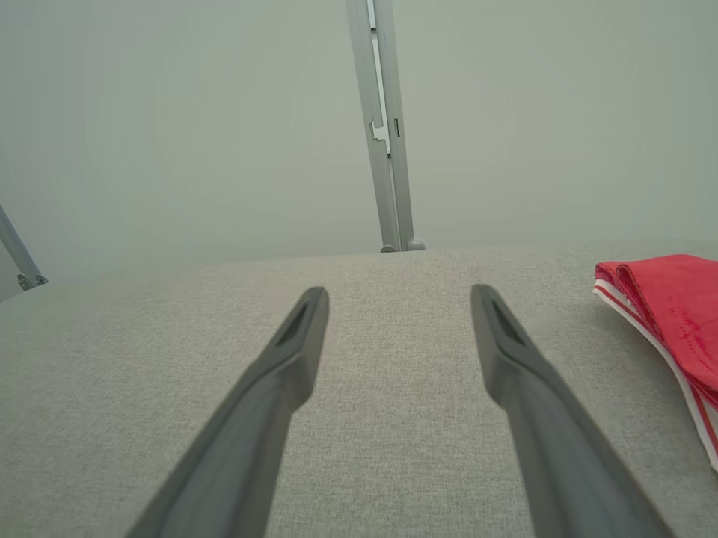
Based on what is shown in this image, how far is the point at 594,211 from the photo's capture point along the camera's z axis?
0.726 metres

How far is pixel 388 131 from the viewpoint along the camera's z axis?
2.397 feet

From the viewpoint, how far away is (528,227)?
0.769m

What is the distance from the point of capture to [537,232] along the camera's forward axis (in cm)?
77.0

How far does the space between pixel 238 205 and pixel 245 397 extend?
838mm

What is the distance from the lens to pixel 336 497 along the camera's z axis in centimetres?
21.2

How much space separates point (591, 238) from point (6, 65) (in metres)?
1.302

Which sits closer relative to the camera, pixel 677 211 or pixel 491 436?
pixel 491 436

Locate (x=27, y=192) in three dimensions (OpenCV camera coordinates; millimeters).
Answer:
(-820, -190, 936)

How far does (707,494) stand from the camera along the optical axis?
6.85 inches

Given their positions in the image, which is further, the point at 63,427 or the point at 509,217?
the point at 509,217

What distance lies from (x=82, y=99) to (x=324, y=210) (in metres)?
0.562

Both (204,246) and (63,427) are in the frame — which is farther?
(204,246)

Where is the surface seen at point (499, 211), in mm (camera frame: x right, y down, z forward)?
(298, -122, 766)

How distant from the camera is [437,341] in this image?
30.6cm

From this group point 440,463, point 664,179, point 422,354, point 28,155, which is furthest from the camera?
point 28,155

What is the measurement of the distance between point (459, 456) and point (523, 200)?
25.59 inches

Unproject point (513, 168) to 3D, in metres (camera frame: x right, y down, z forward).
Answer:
(0.310, -0.202, 0.720)

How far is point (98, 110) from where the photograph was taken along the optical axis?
806mm

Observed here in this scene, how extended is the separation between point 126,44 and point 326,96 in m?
0.408

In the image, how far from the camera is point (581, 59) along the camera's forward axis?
2.011ft

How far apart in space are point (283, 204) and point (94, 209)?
0.484m

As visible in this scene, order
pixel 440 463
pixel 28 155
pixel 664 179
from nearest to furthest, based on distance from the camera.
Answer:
pixel 440 463 → pixel 664 179 → pixel 28 155
